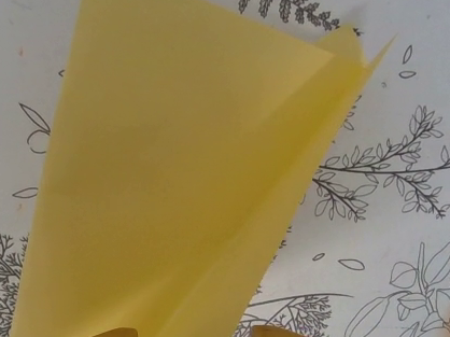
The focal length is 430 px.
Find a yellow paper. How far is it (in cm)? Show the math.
Position in the image: (199, 116)
Edge pixels: (40, 184), (275, 249)
Apparent size = √((275 - 40)² + (249 - 184)²) = 244 px
True size ≈ 7.1 cm
Distance = focal length × true size / apparent size = 430 × 7.1 / 244 = 12.5 cm
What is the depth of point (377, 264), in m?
0.133
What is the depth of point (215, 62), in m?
0.115
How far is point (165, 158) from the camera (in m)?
0.118
